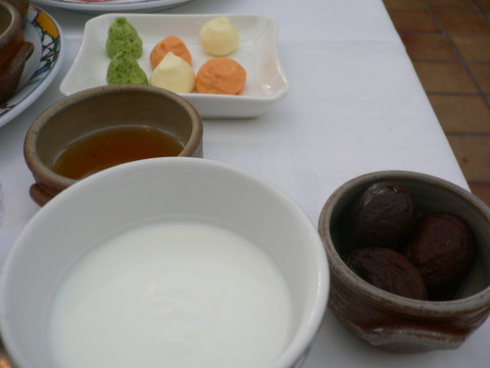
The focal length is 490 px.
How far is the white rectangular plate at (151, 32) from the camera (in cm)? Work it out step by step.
Edge pixels: (60, 82), (288, 84)
Physical size ≈ 18.5 cm
Size in pixels = √((288 − 60)² + (84 − 82)²) = 228 px
Depth = focal length × physical size / size in pixels = 490 × 18.5 / 228 = 39.8 cm
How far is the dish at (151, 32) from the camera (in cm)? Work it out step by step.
Edge pixels: (60, 84), (288, 82)
Physical size ≈ 18.5 cm
Size in pixels = √((288 − 60)² + (84 − 82)²) = 228 px
Depth = focal length × physical size / size in pixels = 490 × 18.5 / 228 = 39.8 cm
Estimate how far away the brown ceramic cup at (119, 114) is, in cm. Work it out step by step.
Edge pixels: (24, 159), (194, 107)
Physical size ≈ 10.3 cm
Size in pixels = √((194 − 24)² + (159 − 107)²) = 178 px
Depth = focal length × physical size / size in pixels = 490 × 10.3 / 178 = 28.4 cm
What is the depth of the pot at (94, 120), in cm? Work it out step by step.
Edge pixels: (24, 161), (195, 108)
Physical size ≈ 10.3 cm
Size in pixels = √((195 − 24)² + (161 − 108)²) = 179 px
Depth = focal length × physical size / size in pixels = 490 × 10.3 / 179 = 28.2 cm
